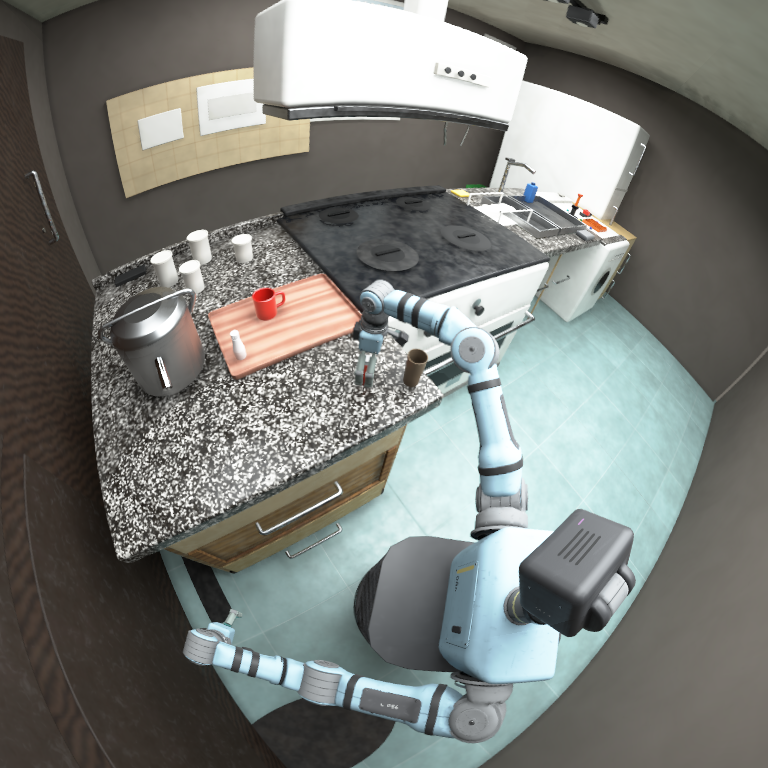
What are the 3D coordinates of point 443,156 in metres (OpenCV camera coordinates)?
(0.709, -2.709, 3.273)

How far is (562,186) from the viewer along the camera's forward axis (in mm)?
2670

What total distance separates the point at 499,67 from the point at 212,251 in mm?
1664

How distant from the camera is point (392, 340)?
1.057 m

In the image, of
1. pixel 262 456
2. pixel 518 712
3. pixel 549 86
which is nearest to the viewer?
pixel 262 456

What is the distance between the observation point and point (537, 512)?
5.376 ft

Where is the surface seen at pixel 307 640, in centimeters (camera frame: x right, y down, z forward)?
(-34.1, 114.2, 114.5)

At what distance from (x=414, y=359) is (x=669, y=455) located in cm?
255.3

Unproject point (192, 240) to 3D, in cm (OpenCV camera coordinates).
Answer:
(-78.1, -58.5, 111.2)

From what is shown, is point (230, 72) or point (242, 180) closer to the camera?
point (230, 72)

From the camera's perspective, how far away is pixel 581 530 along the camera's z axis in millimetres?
300

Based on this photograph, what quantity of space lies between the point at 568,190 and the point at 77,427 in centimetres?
420.1

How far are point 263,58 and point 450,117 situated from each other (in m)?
0.854

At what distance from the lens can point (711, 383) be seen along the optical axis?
2.423 m

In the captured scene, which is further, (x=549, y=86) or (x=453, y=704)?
(x=549, y=86)

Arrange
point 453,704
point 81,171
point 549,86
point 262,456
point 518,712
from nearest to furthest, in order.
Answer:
point 453,704
point 262,456
point 518,712
point 81,171
point 549,86

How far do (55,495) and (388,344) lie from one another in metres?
1.223

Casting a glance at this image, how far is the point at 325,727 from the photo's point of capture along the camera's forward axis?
2.878ft

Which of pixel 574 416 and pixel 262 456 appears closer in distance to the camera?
pixel 262 456

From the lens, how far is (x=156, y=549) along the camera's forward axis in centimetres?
60.7

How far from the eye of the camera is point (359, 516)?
1547mm

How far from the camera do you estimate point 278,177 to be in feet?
8.199

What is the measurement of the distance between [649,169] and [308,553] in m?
4.388
